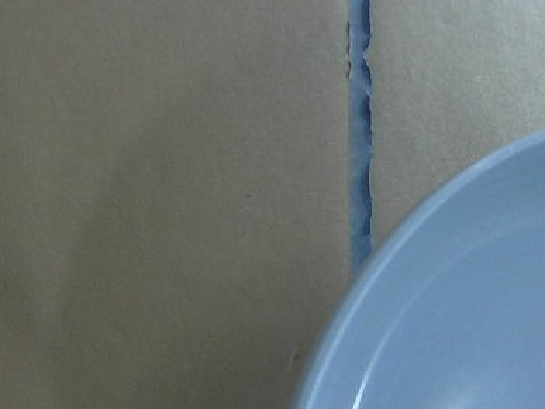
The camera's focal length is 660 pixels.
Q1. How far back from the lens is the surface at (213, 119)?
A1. Approx. 19.9cm.

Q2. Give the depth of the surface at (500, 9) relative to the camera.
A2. Approx. 25.9cm.

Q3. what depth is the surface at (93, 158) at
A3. Approx. 18.1cm.

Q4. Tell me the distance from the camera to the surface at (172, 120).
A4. Approx. 19.3cm.

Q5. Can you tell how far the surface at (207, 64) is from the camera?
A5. Approx. 19.7cm.

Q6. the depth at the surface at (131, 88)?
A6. Approx. 18.6cm.

